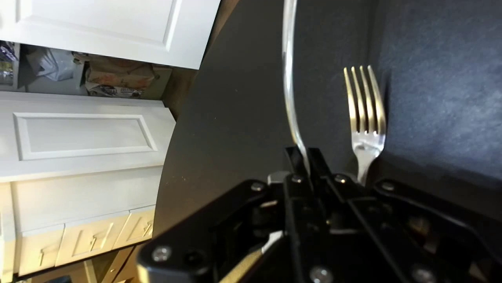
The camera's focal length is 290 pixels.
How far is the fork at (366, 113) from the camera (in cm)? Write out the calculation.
True size ≈ 6.9 cm
Opposite edges: (361, 66), (372, 162)
Apparent size = √((372 − 361)² + (162 − 66)²) = 97 px
Distance = focal length × true size / apparent size = 290 × 6.9 / 97 = 20.6 cm
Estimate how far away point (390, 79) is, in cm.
19.4
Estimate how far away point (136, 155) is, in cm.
155.9
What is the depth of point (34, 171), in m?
1.228
